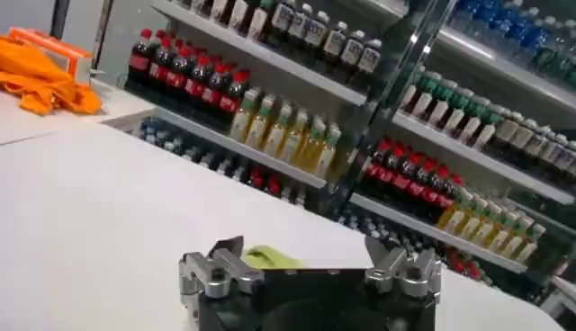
Question: Straight-line distance, the point at (383, 153) to the point at (276, 172)? (in centimeters) Roughly is fine. Write numbers in words.
Answer: forty-seven centimetres

Question: Identify the one closer to the camera: the point at (475, 316) or the point at (383, 153).
Answer: the point at (475, 316)

Question: The point at (247, 159): less than 300 centimetres from camera?
Answer: yes

